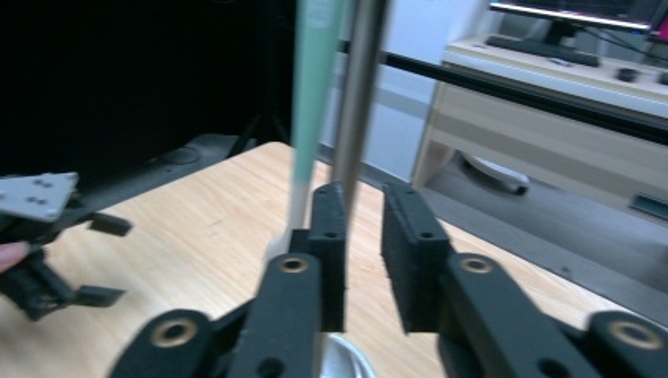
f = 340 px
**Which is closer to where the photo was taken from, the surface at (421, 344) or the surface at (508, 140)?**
the surface at (421, 344)

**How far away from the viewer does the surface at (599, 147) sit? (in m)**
around 1.23 metres

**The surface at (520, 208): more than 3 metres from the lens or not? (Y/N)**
N

